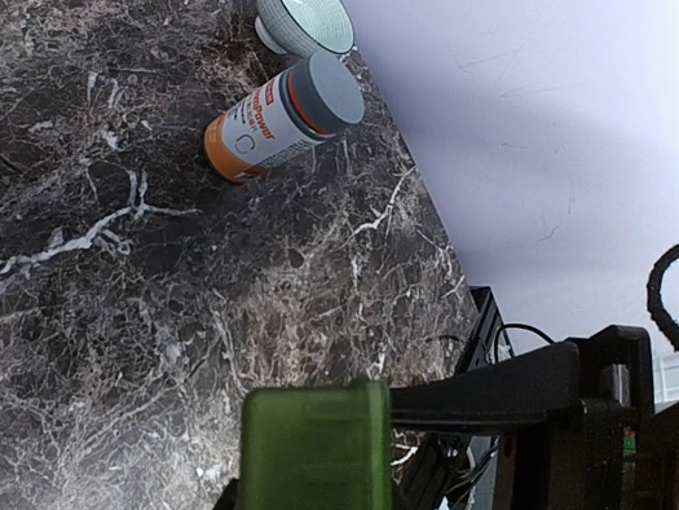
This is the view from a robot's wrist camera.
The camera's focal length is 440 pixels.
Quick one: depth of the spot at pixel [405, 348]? approx. 44.8 cm
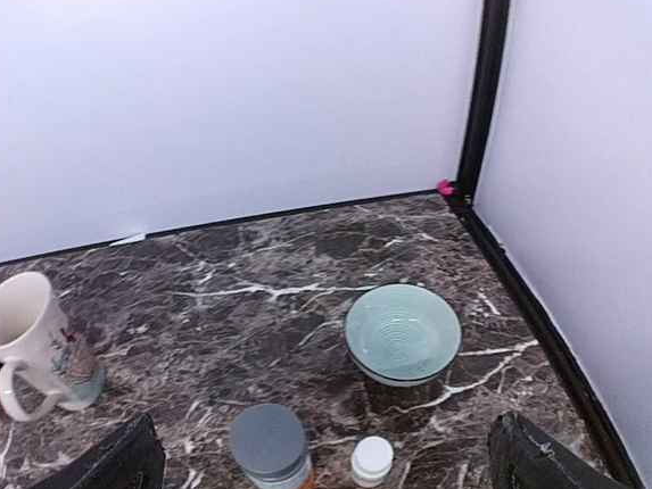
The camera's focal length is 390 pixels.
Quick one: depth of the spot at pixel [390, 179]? approx. 61.4 cm
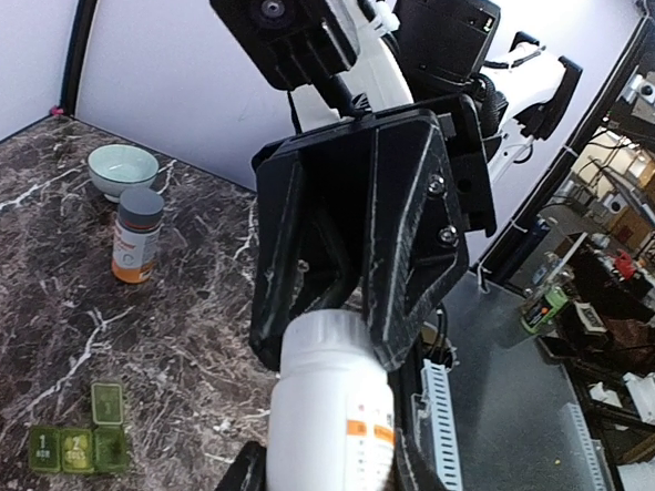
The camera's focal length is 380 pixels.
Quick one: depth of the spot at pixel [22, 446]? approx. 22.2 cm
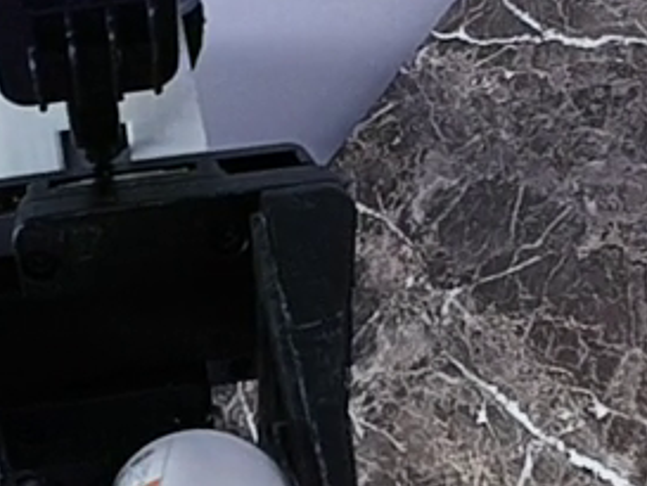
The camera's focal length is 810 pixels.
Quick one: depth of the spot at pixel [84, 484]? approx. 18.7 cm
